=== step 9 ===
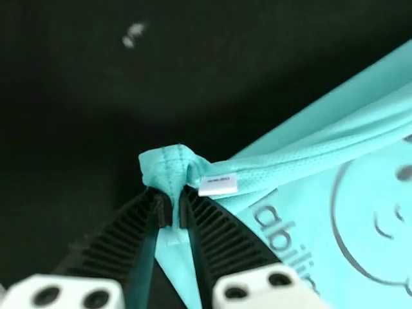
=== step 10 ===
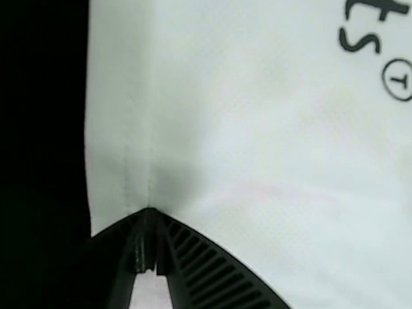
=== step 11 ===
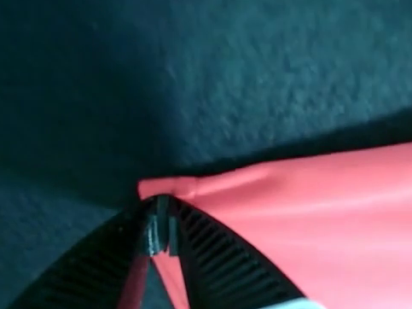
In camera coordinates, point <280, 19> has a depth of 110 mm.
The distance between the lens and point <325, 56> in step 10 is 147 mm.
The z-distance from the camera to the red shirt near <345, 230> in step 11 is 154 mm.
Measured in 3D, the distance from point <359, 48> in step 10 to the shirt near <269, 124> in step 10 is 42 mm.
